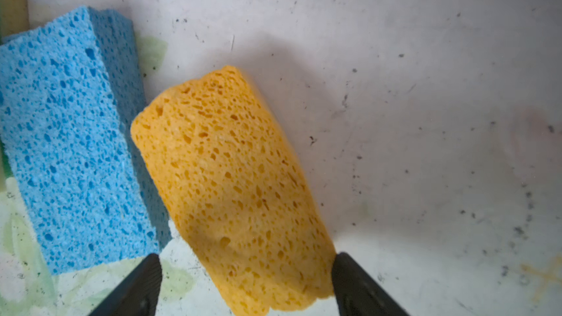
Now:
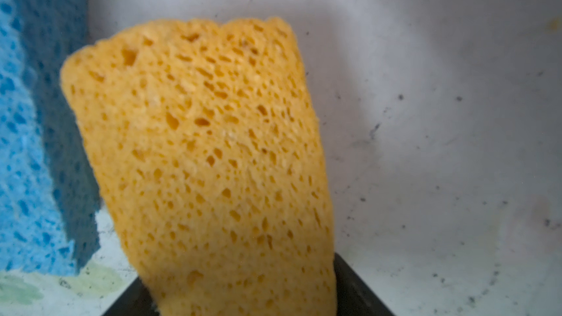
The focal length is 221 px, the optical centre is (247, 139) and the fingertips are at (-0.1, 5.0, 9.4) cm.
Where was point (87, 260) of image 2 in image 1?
[165, 245]
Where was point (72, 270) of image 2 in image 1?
[157, 248]
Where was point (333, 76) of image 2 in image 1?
[299, 74]
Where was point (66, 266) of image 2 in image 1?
[153, 245]
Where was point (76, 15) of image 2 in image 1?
[138, 93]
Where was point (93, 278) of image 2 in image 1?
[172, 281]
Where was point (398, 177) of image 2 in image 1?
[381, 130]
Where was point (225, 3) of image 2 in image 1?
[217, 57]
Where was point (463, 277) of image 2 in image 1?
[494, 208]
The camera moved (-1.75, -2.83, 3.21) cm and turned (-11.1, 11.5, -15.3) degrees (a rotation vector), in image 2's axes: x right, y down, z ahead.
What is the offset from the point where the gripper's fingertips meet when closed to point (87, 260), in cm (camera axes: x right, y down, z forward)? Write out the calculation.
Match in image 1: (165, 245)
Lens distortion: small
Corrected for the turn = (165, 245) rotated by (11.1, -11.5, 15.3) degrees = (96, 173)
Shift in y = 173 - 260 = -87 px
Pixels from centre = 173 - 139 = 34 px
Depth = (focal length * move down - pixels from centre * move ahead) / shift = (221 * (-2.83) - 34 * 3.21) / (-87) = (-625.43 - 109.14) / (-87) = -734.57 / (-87) = 8.4 cm
Right of the camera ≈ -6.1 cm
Down from the camera ≈ 4.3 cm
Offset = (right, down, depth) - fingertips = (-6.1, 4.3, 8.4) - (-0.1, 5.0, 9.4) = (-6.0, -0.7, -1.0) cm
Is that point where the fingertips would close? no
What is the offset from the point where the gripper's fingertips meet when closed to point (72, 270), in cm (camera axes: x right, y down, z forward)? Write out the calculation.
Match in image 1: (157, 248)
Lens distortion: small
Corrected for the turn = (157, 248) rotated by (11.1, -11.5, 15.3) degrees = (86, 175)
Shift in y = 175 - 270 = -95 px
Pixels from centre = 175 - 139 = 36 px
Depth = (focal length * move down - pixels from centre * move ahead) / shift = (221 * (-2.83) - 36 * 3.21) / (-95) = (-625.43 - 115.56) / (-95) = -740.99 / (-95) = 7.8 cm
Right of the camera ≈ -6.2 cm
Down from the camera ≈ 4.3 cm
Offset = (right, down, depth) - fingertips = (-6.2, 4.3, 7.8) - (-0.1, 5.0, 9.4) = (-6.1, -0.7, -1.6) cm
Is that point where the fingertips would close? no
